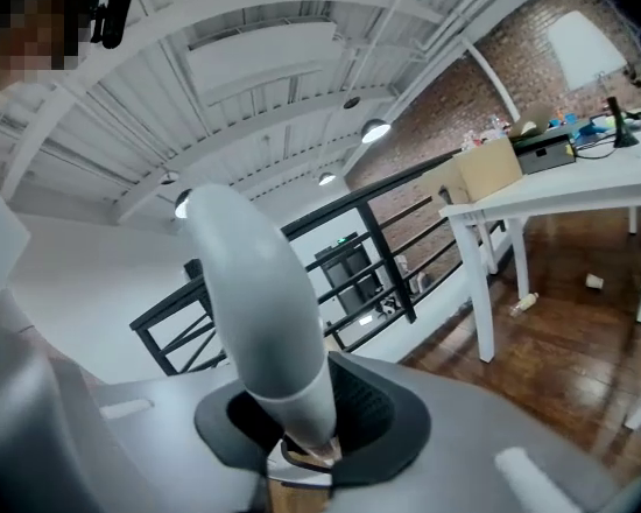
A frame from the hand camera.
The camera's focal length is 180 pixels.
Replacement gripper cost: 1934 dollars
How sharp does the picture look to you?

Somewhat soft and blurry

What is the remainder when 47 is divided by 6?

The remainder is 5

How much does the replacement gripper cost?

The replacement gripper costs 1934 dollars.

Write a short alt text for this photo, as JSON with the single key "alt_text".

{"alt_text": "Tilted wide-angle view of a loft-like room with a brick wall, white beamed ceiling, black railing and a cluttered white table, with a thick grey-white rounded object in front."}

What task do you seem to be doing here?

It isn't clear from this one photo, though a thick grey-white rounded object is right in front of the camera.

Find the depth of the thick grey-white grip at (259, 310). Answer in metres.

0.06 metres

